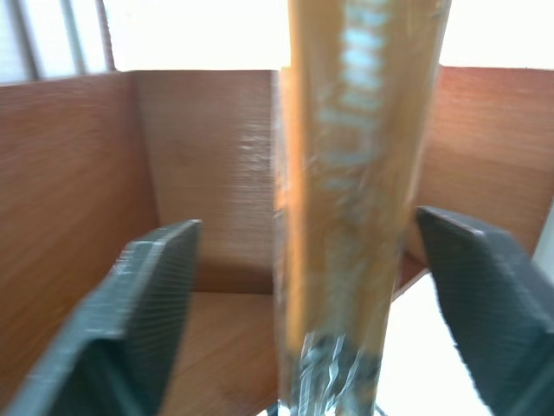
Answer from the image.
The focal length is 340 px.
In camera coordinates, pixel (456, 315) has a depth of 0.084 metres.
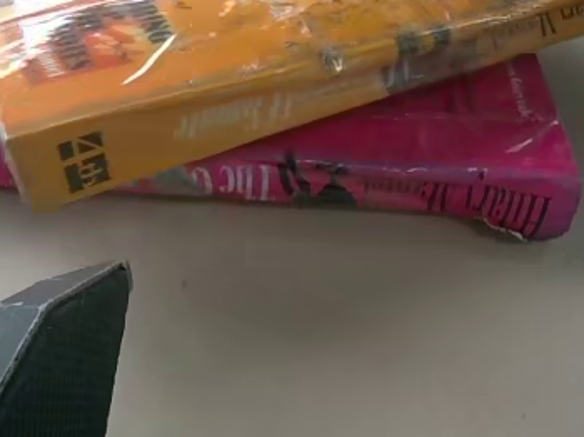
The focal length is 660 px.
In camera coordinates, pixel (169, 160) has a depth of 0.181 metres.
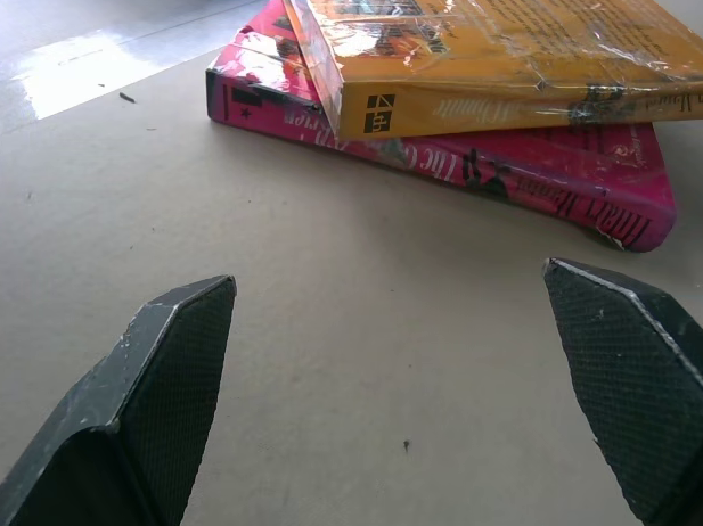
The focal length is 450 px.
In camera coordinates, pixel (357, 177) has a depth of 0.222 metres.
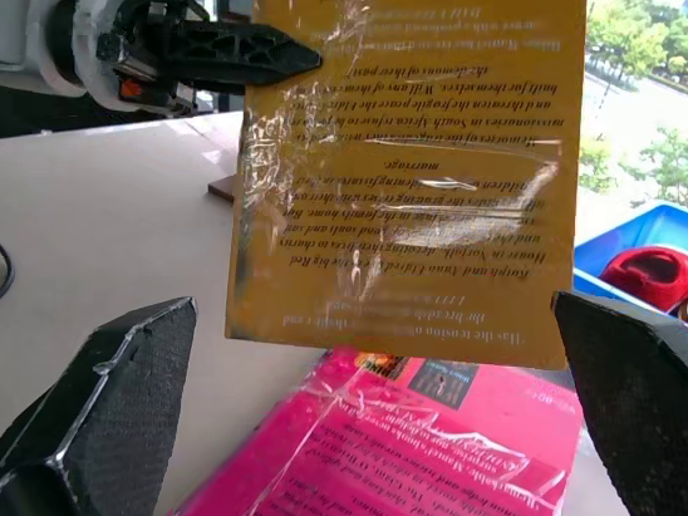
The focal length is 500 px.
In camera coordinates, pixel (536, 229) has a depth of 0.193 metres.
